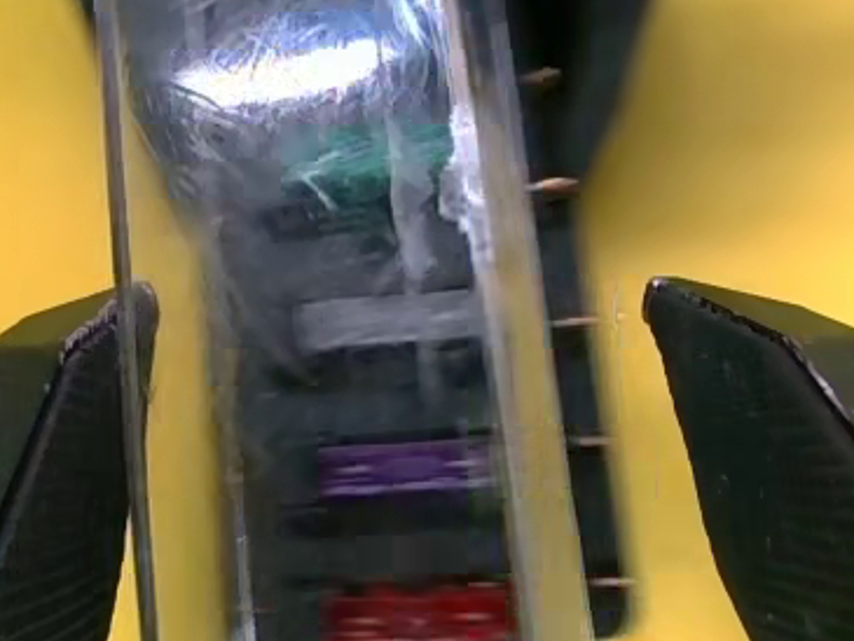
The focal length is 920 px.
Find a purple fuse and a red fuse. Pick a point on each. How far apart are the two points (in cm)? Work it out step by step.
Purple fuse: pixel (436, 464), depth ≈ 8.7 cm
Red fuse: pixel (455, 616), depth ≈ 8.5 cm
Difference across the image ≈ 1.4 cm
Depth difference = 8.7 - 8.5 = 0.2 cm
Straight-line distance = sqrt(difference across the image^2 + depth difference^2) = sqrt(1.4^2 + 0.2^2) = 1.4 cm
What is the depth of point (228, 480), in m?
0.095
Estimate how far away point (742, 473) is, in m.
0.083
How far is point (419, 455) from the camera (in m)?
0.087
